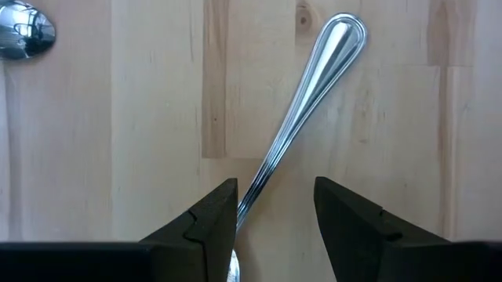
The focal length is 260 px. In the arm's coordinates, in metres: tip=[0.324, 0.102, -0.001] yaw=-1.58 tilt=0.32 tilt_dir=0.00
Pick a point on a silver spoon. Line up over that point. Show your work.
Silver spoon: pixel (302, 102)
Going straight down, the gripper lands at: (274, 181)
Gap right in the picture: about 0.013 m
Gap up in the picture: about 0.039 m
Picture right, in the arm's axes = (cos(yaw), sin(yaw)) = (cos(-1.58), sin(-1.58)) = (-0.009, -1.000)
Picture up, in the arm's axes = (-sin(yaw), cos(yaw)) = (1.000, -0.009)
Move = gap right * picture right + gap up * picture up = 0.013 * (-0.009, -1.000) + 0.039 * (1.000, -0.009) = (0.039, -0.013) m
New position = tip + move = (0.324, 0.102) + (0.039, -0.013) = (0.363, 0.089) m
Length of the move = sqrt(0.039^2 + (-0.013)^2) = 0.041 m
Lined up to begin with (within 0.02 m)? 0.041 >= 0.02, so no
